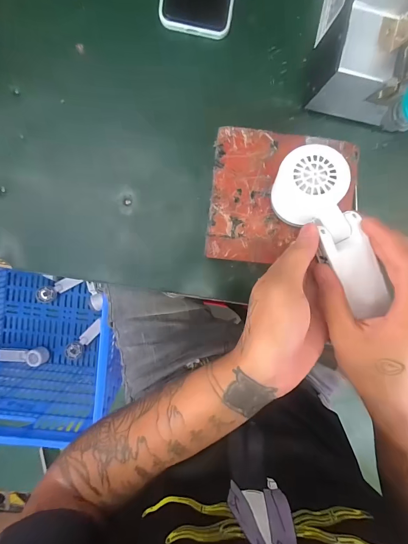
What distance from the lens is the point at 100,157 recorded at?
32.9 centimetres

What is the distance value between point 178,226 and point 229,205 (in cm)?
7.2

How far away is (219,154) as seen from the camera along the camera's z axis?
0.293m

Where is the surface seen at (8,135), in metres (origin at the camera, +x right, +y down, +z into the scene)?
(-0.204, -0.142, 0.313)

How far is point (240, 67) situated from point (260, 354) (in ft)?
0.999

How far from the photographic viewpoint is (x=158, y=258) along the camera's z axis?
1.126ft

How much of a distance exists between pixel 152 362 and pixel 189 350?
0.063 metres

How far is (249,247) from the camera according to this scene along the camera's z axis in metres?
0.304

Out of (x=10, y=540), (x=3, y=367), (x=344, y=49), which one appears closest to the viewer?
(x=10, y=540)

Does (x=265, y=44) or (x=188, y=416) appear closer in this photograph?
(x=188, y=416)

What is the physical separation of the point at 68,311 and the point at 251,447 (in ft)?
3.016

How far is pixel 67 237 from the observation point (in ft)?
1.025

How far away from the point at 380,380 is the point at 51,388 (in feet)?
3.096

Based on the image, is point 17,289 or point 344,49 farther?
point 17,289

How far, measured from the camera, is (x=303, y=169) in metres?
0.246

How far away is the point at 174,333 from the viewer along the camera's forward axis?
496mm

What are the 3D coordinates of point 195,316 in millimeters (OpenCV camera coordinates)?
(-15, 76, 504)

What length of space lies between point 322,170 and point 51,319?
1.048 meters

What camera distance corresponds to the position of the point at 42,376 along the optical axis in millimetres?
970

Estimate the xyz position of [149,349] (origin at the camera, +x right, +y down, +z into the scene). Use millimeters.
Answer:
(-90, 127, 489)

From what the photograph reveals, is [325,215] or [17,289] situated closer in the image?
[325,215]

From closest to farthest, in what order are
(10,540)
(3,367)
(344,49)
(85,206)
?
(10,540)
(344,49)
(85,206)
(3,367)

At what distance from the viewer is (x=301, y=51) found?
1.083 feet
